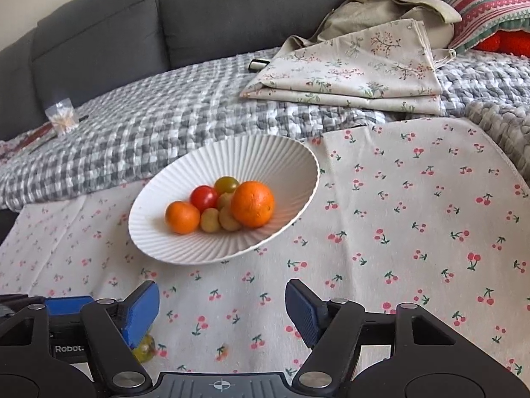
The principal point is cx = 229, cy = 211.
Operator: Where is the mandarin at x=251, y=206 located with respect to the camera? Answer as x, y, z in millimetres, with axes x right, y up, z backward.
Robot: (26, 3, -287)
